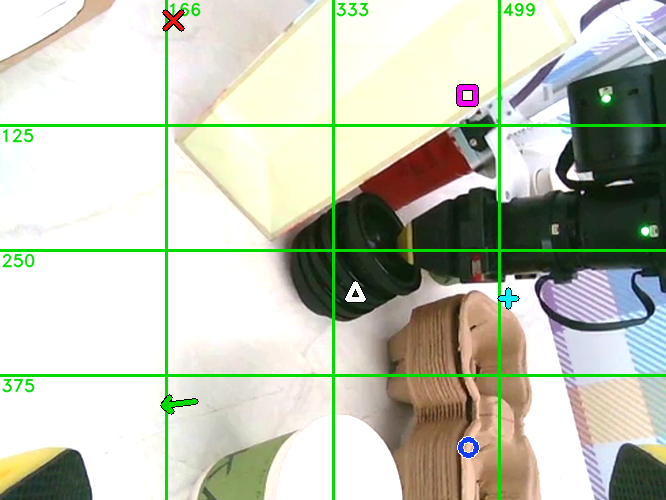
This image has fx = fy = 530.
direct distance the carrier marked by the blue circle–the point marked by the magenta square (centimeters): 24.3
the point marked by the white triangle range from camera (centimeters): 40.8
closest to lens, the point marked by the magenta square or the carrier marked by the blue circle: point marked by the magenta square
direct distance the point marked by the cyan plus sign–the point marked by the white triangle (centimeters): 37.6
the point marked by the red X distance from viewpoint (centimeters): 46.1
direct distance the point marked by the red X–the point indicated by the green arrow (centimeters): 32.1
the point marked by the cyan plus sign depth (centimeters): 71.2
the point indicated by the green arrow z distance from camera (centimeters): 33.5
